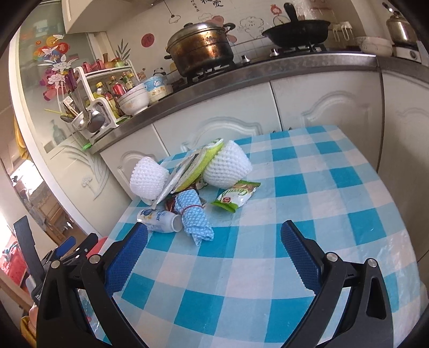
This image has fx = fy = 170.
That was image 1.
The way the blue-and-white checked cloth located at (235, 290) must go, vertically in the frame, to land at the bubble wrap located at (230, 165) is up.
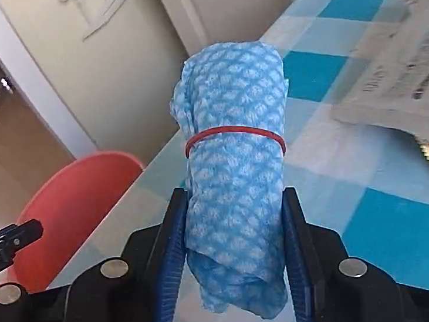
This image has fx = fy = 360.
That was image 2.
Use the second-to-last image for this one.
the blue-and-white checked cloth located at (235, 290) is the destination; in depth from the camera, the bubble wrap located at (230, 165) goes closer
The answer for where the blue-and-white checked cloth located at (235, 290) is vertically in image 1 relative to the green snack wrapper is down.
